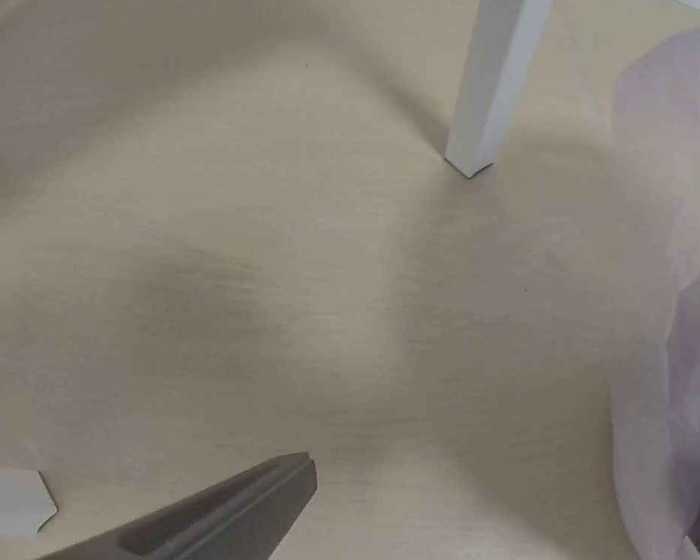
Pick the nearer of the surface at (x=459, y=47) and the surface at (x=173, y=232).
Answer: The surface at (x=173, y=232)
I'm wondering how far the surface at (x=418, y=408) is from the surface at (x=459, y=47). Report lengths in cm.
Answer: 30.9 cm
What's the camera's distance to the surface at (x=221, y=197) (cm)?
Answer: 24.6 cm
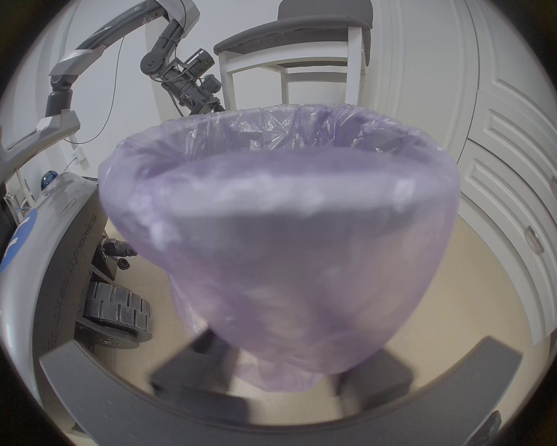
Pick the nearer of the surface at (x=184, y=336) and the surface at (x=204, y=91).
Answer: The surface at (x=184, y=336)
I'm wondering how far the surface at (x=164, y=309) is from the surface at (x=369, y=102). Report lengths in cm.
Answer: 111.5 cm
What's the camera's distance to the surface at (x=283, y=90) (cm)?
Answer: 58.1 cm
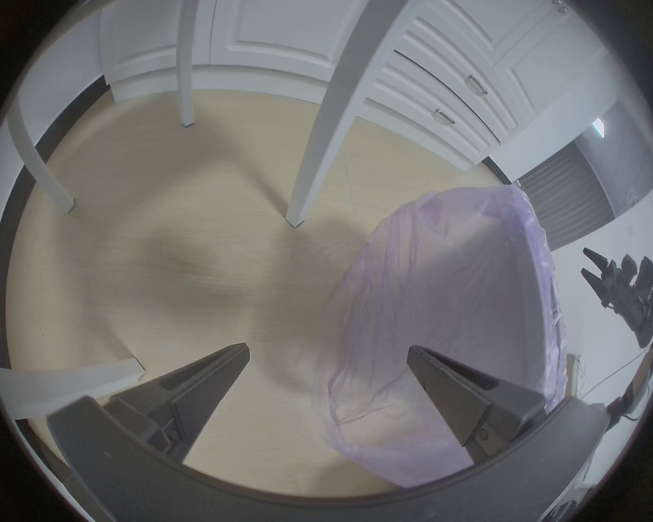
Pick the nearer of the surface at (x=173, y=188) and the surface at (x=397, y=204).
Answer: The surface at (x=173, y=188)
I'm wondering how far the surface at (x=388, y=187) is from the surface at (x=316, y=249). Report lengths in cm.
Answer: 28.1 cm
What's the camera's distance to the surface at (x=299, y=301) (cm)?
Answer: 25.1 cm
